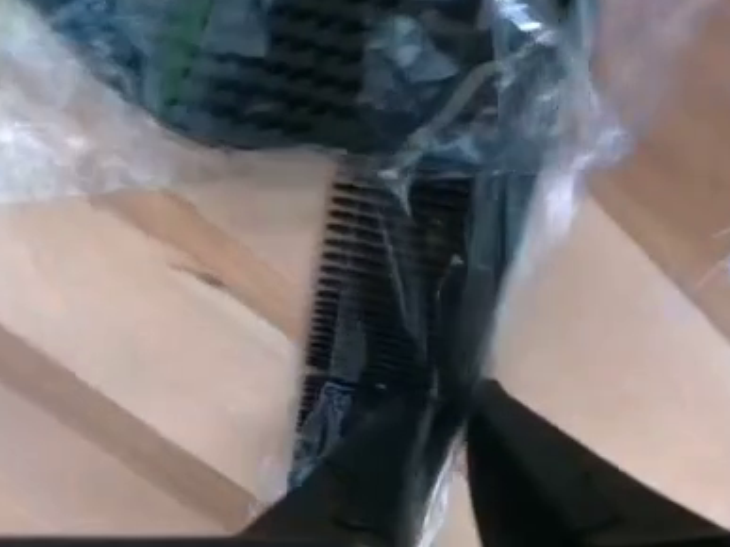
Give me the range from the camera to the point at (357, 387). 10.6 cm
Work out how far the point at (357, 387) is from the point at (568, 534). 5.3 cm
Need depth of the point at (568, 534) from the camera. 5.8 cm
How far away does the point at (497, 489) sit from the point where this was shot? 8.0 cm
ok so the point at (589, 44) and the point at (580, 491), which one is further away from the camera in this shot the point at (589, 44)
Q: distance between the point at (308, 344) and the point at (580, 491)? 5.3 cm
